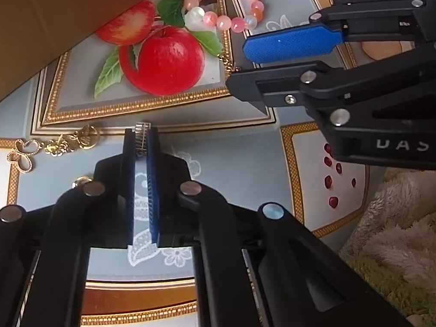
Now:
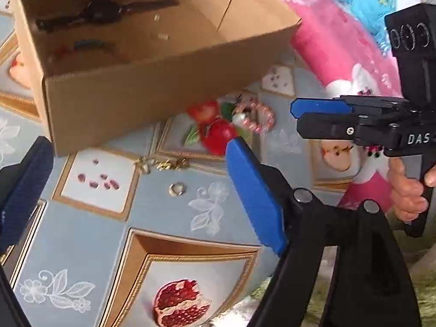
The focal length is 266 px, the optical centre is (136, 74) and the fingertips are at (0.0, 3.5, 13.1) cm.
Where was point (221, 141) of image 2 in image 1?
[167, 68]
